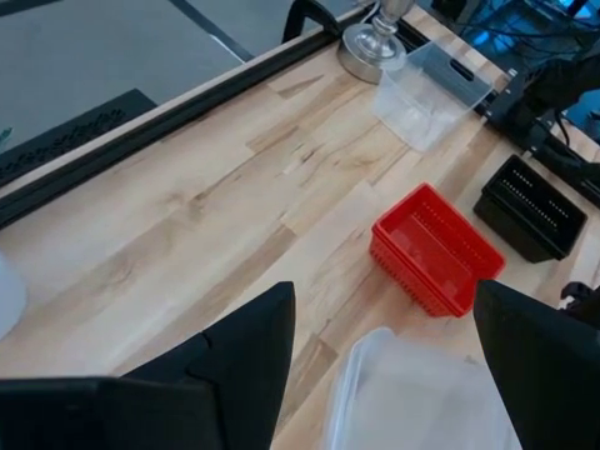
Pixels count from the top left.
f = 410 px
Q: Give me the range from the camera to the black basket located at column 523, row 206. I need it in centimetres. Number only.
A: 63.9
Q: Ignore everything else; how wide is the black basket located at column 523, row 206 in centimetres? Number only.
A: 15.7
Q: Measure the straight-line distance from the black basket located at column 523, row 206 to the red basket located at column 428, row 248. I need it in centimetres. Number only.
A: 18.4
